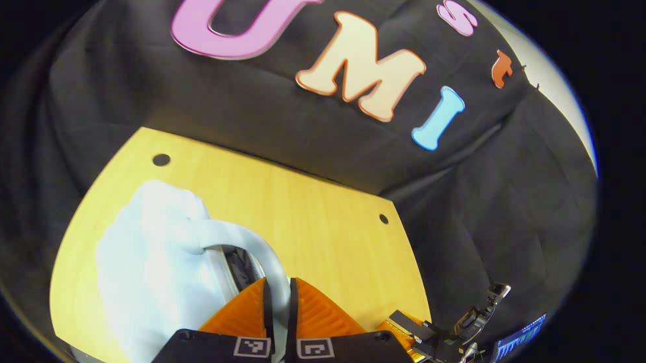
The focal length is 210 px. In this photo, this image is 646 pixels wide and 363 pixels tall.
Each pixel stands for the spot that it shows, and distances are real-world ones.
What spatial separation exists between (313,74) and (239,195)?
0.422 m

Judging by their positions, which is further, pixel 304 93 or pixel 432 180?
pixel 432 180

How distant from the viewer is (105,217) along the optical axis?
0.260m

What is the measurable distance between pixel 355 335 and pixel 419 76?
0.679 metres

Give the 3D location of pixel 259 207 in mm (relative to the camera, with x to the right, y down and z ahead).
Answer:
(-171, 80, 544)

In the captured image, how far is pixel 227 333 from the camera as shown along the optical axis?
0.063 m

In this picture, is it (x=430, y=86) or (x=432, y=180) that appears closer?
(x=430, y=86)

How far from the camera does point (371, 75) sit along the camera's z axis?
19.69 inches

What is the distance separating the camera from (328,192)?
30.28 inches

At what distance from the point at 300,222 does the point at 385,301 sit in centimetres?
38.9

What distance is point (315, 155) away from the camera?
713 mm

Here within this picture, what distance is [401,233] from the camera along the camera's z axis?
33.23 inches

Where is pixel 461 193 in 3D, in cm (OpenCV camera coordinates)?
(59.3, 4.4, 75.1)

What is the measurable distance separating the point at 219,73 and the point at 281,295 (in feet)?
1.853

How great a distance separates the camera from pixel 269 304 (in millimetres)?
96

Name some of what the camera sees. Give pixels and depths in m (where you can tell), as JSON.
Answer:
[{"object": "yellow wood tabletop", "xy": [312, 220], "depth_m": 0.618}, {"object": "suitcase lid", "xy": [155, 272]}]

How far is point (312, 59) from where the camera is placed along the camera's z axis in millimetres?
445

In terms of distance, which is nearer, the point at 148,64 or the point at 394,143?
the point at 148,64
